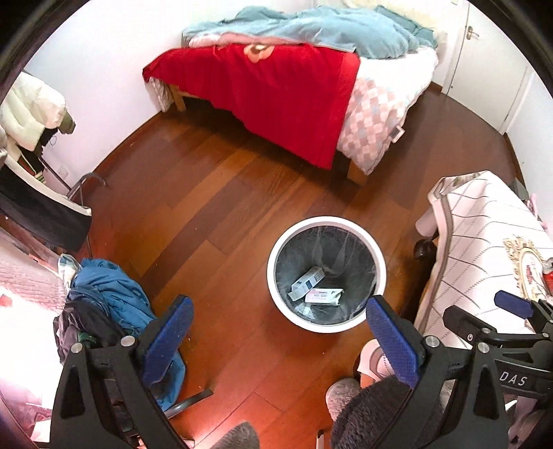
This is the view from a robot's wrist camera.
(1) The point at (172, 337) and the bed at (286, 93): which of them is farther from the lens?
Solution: The bed at (286, 93).
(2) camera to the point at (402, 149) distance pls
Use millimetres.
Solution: 940 mm.
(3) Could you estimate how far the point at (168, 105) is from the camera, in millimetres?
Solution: 1189 mm.
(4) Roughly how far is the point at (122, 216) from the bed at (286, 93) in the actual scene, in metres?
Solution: 0.943 m.
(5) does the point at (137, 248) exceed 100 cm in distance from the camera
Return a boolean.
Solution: False
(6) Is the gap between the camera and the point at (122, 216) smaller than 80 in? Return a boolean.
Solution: True
